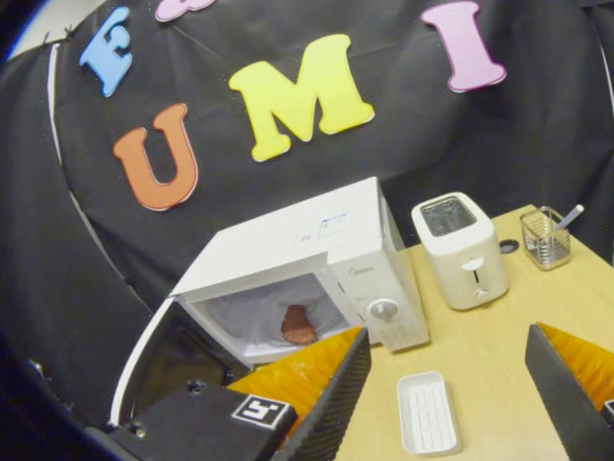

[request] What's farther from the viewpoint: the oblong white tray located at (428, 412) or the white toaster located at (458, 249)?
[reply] white toaster
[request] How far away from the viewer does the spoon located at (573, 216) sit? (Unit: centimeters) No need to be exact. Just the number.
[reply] 39
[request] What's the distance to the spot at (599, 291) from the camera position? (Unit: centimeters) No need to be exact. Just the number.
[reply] 35
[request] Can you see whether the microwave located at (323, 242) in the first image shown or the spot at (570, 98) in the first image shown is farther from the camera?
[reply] spot at (570, 98) in the first image shown
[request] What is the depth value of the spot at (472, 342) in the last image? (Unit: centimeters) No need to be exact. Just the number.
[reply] 44
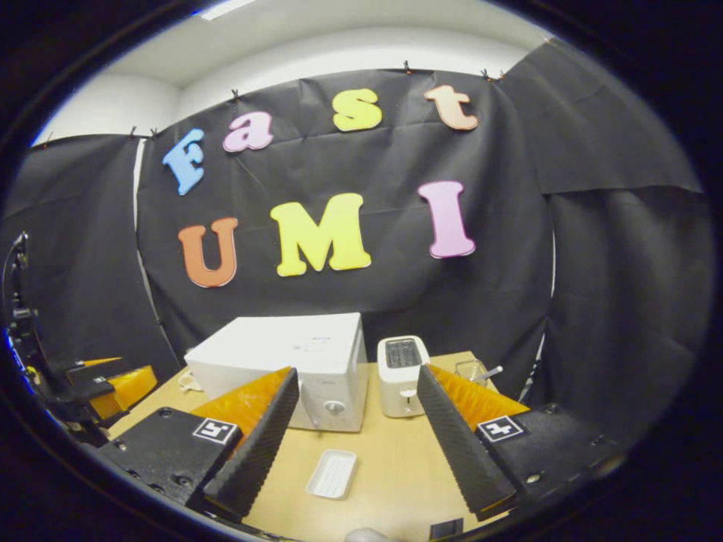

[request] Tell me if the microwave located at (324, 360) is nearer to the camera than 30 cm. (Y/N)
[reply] N
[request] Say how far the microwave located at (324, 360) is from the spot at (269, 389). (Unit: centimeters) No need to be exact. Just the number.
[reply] 35
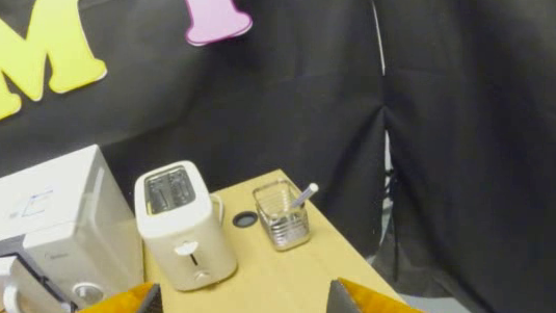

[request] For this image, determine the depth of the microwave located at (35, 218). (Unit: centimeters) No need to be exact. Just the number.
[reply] 36
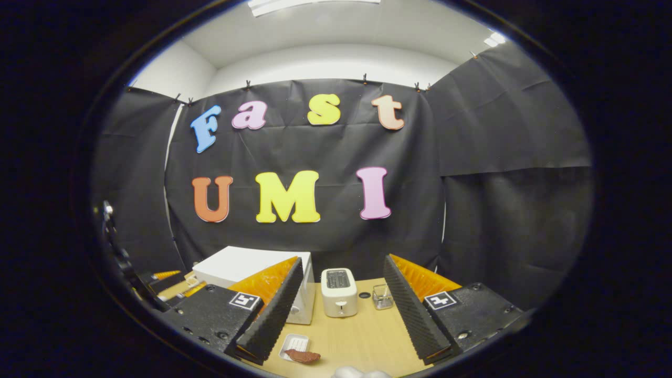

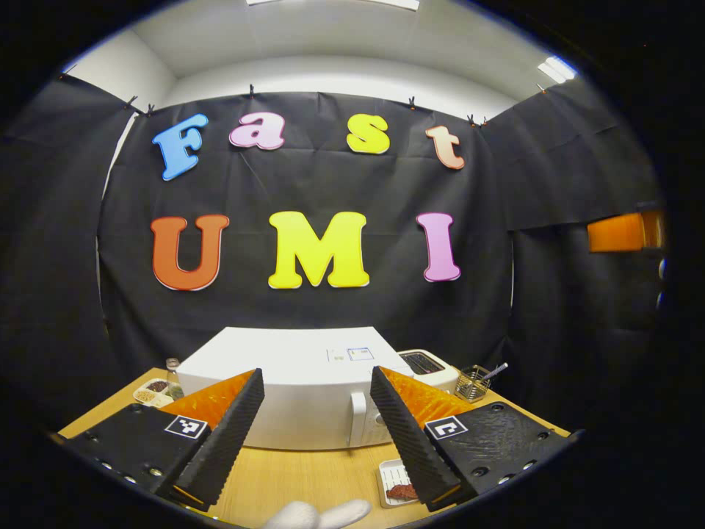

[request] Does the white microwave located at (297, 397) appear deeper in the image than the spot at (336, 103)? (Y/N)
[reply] N
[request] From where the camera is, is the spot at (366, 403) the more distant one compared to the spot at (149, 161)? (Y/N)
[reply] N
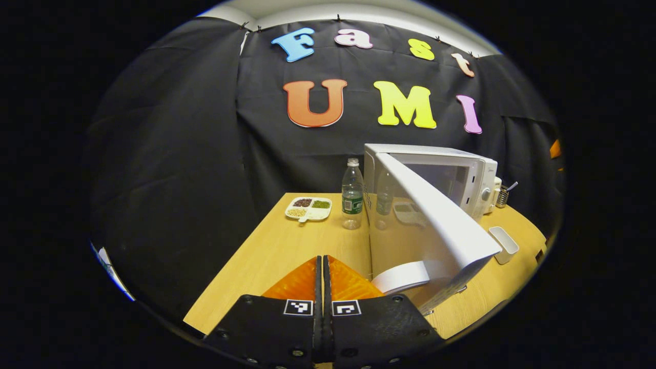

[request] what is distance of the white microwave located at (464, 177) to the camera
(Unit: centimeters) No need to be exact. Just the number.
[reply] 38
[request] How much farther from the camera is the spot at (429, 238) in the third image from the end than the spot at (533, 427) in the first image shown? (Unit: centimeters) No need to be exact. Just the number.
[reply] 63
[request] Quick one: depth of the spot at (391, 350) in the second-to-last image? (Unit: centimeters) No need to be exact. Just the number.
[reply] 44
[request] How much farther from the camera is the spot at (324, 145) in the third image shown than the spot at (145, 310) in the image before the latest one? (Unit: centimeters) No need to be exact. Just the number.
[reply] 41
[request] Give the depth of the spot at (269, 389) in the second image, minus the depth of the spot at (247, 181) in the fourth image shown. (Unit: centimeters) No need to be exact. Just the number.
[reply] -76
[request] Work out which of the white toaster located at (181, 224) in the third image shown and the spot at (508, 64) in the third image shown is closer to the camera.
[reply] white toaster located at (181, 224) in the third image shown
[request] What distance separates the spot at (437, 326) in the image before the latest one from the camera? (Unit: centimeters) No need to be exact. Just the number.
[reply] 89
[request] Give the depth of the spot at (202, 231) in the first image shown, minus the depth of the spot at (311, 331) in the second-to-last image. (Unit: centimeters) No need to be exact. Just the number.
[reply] 44
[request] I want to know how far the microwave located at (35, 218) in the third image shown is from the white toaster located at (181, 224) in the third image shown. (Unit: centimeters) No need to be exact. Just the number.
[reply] 22
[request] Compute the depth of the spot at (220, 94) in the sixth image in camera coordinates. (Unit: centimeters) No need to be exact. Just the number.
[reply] 56
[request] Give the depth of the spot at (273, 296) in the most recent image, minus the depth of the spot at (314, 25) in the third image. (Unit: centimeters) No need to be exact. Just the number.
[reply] -78
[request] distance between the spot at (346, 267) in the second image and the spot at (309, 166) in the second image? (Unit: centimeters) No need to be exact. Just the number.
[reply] 47
